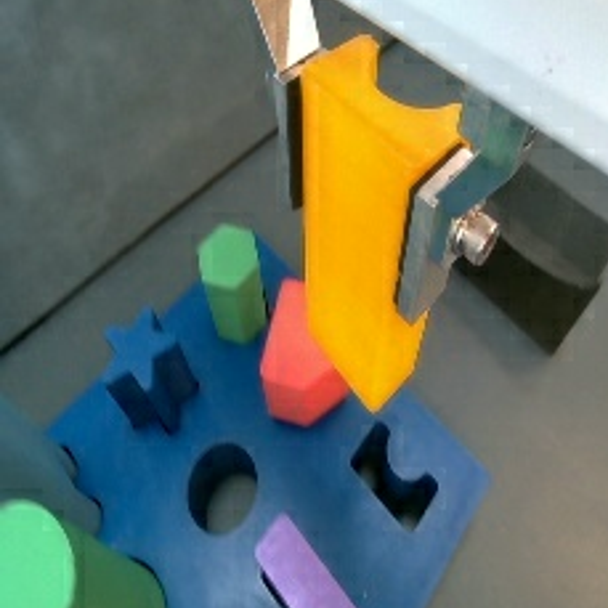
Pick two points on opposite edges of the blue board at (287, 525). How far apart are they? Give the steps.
Physical size ≈ 24.7 cm
Opposite edges: (66, 411), (429, 599)
Size in pixels = √((429 - 66)² + (599 - 411)²) = 409 px
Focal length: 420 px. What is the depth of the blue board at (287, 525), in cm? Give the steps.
Depth = focal length × physical size / size in pixels = 420 × 24.7 / 409 = 25.4 cm
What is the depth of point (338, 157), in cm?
13.1
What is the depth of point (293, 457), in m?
0.27
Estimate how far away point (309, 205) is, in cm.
15.4
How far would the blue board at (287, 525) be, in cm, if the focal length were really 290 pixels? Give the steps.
Depth = focal length × physical size / size in pixels = 290 × 24.7 / 409 = 17.5 cm
